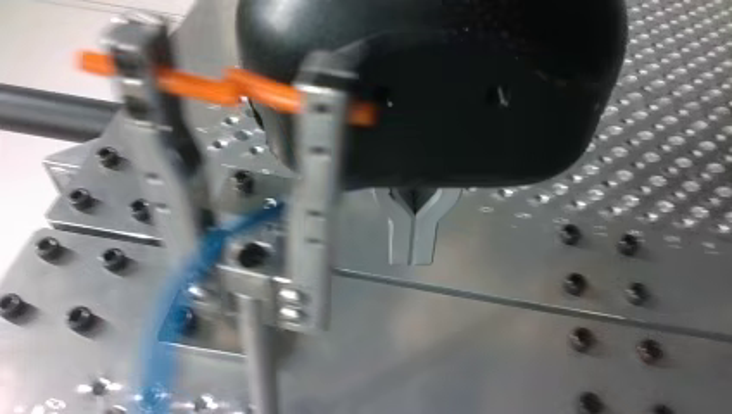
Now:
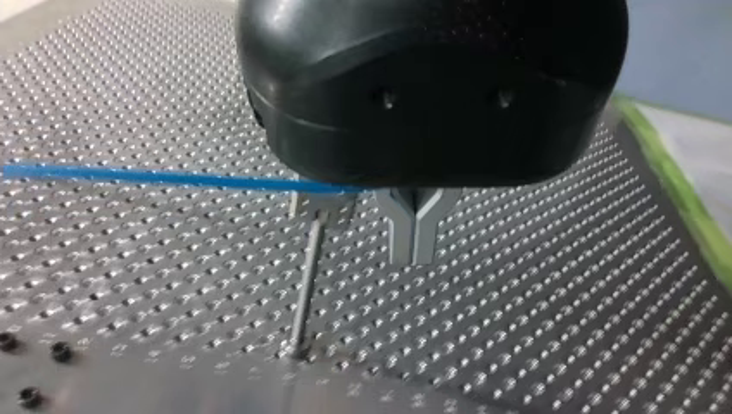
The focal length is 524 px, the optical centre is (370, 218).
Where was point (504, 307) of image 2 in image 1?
out of view
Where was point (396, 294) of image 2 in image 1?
out of view
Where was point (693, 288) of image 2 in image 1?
out of view
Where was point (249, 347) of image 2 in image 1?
out of view
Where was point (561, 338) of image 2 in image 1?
out of view
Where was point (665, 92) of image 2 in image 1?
out of view
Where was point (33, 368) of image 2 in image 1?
[608, 263]
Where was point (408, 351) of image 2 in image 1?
out of view
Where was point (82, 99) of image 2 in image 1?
out of view
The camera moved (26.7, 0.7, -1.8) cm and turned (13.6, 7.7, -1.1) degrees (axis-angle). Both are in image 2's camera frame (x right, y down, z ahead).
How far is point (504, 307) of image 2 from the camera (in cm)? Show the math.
In image 1: out of view, so can't triangulate
Depth ≈ 40.6 cm
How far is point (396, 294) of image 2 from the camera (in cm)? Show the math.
In image 1: out of view, so can't triangulate
Depth ≈ 39.1 cm
